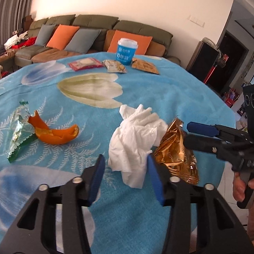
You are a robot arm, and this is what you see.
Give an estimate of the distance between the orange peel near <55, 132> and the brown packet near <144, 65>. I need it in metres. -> 0.308 m
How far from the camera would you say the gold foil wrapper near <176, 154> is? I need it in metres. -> 0.133 m
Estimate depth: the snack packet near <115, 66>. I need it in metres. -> 0.273 m
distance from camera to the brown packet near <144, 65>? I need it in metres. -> 0.322 m
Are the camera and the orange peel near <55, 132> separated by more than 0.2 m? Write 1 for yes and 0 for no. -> 0
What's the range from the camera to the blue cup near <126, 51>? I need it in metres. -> 0.282 m
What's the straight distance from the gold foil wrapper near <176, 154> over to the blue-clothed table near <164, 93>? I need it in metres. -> 0.164 m
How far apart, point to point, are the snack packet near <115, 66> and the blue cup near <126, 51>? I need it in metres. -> 0.061 m
